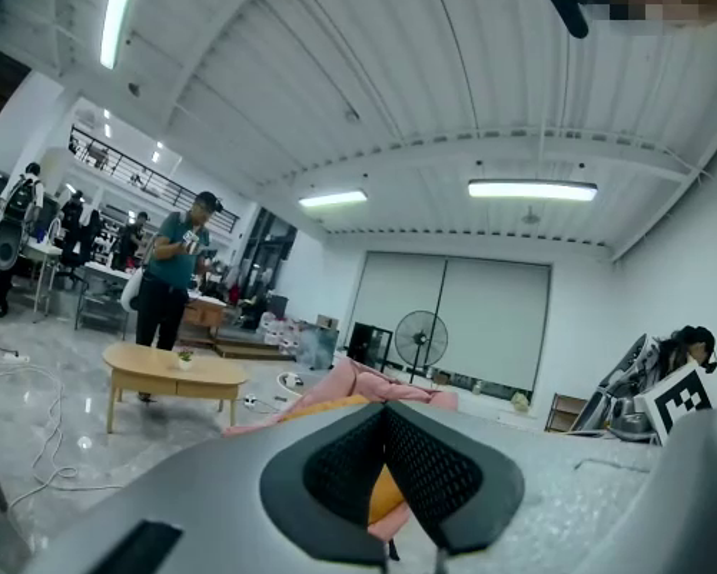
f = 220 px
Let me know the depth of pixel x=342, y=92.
around 1.580m

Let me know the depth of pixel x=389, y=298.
around 4.125m

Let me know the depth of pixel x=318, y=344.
around 3.871m

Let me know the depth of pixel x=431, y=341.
around 2.821m

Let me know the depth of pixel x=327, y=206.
around 3.910m

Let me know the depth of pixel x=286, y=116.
around 2.006m

